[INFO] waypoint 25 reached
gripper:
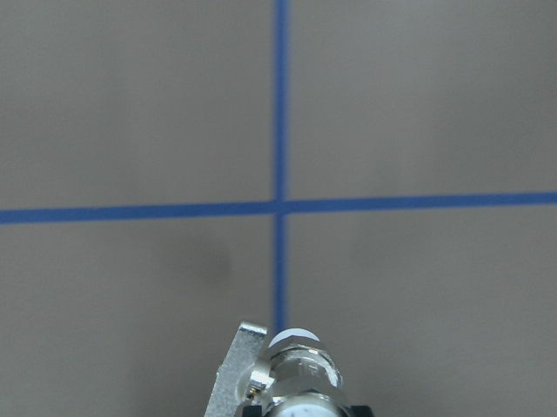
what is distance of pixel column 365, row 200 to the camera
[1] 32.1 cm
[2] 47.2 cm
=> [1] 32.1 cm
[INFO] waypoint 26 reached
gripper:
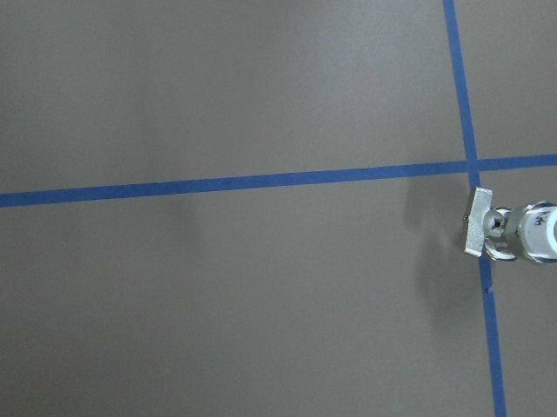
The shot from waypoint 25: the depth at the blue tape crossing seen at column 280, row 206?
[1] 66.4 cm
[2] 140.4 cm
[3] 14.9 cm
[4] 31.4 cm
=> [4] 31.4 cm
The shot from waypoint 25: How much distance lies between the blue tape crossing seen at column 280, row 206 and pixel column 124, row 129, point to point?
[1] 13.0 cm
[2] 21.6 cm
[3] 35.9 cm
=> [1] 13.0 cm
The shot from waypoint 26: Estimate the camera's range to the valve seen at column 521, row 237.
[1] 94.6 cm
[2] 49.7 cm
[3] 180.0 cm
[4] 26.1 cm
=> [4] 26.1 cm
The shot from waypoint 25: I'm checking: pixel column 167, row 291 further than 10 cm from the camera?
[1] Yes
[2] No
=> [1] Yes
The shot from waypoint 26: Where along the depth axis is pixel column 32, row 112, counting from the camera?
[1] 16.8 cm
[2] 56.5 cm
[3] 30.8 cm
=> [3] 30.8 cm
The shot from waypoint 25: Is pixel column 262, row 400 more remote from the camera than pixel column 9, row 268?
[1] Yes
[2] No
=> [2] No
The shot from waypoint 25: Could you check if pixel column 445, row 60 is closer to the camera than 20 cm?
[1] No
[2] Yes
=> [1] No
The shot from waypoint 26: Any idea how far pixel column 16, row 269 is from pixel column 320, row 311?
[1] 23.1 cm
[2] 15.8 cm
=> [1] 23.1 cm
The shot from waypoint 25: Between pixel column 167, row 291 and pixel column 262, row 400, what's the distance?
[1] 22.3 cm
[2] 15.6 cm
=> [2] 15.6 cm
